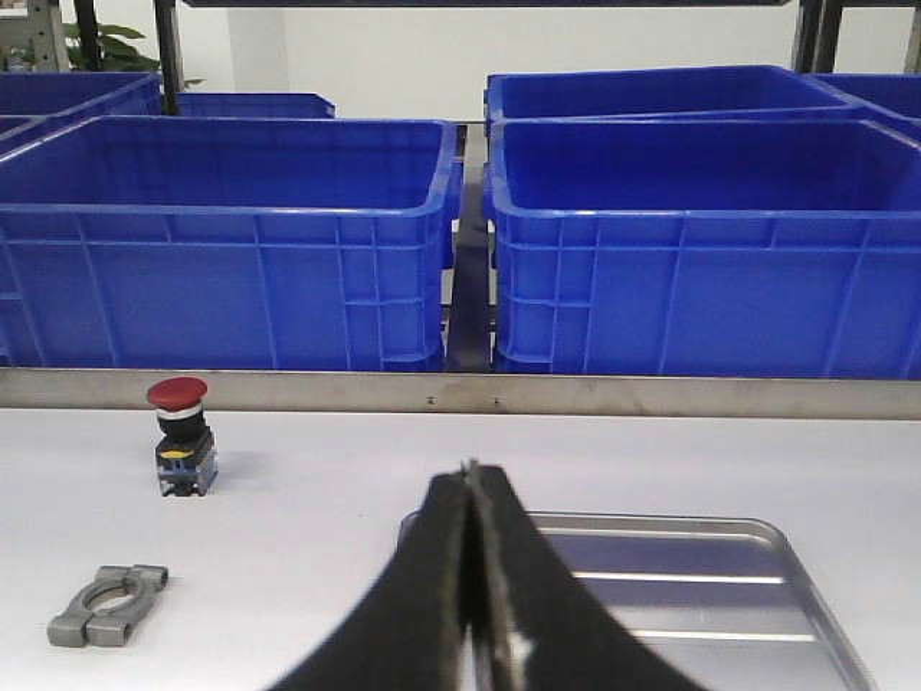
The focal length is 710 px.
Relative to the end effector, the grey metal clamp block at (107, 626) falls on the left.
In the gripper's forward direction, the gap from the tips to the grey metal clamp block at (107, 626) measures 19cm.
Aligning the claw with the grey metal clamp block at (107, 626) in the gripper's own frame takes 18cm to the left and 20cm down.
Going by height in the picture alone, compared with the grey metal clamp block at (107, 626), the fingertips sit higher.
